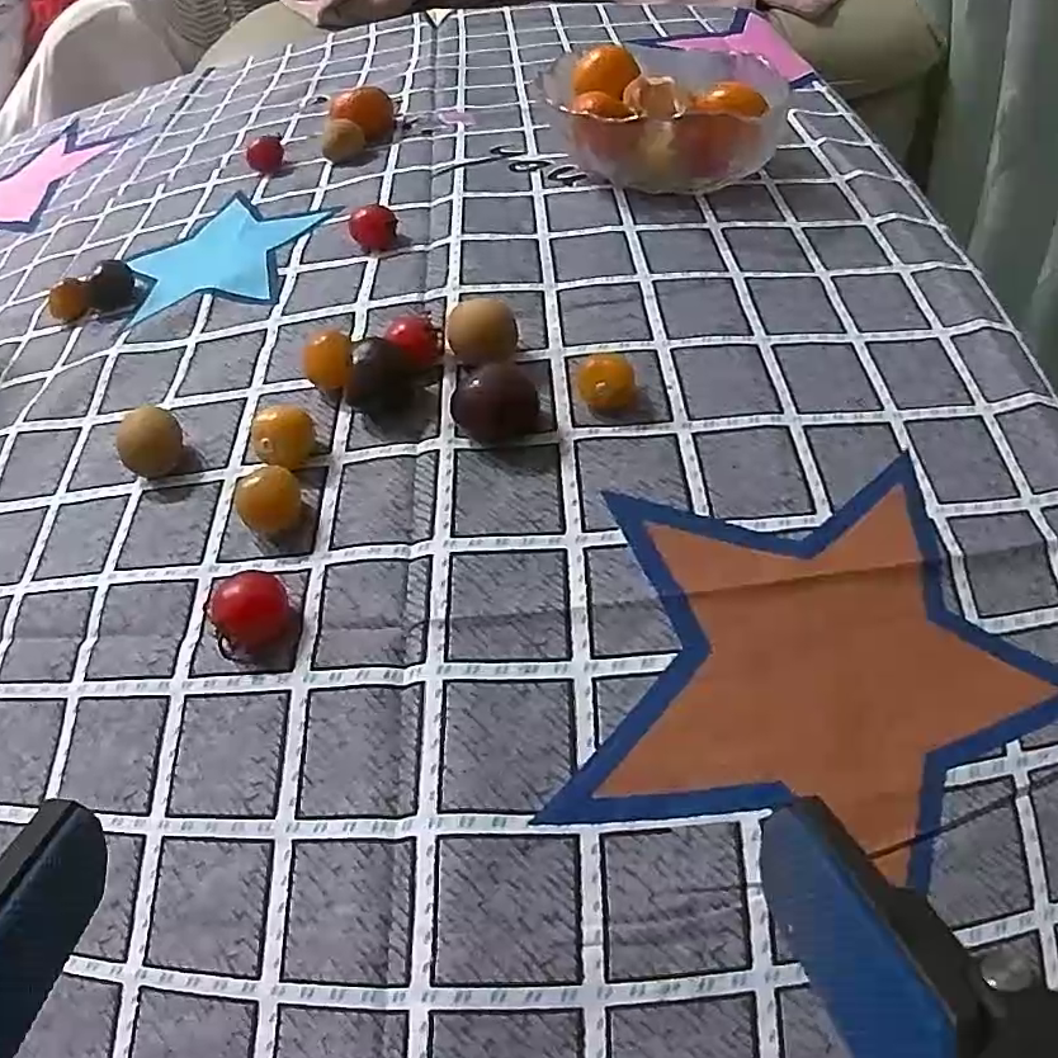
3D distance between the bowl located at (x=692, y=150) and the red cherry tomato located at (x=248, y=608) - 27.3 cm
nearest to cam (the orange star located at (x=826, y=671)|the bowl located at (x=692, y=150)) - The orange star
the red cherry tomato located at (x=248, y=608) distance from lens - 21.8 cm
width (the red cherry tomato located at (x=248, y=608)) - 2.3 cm
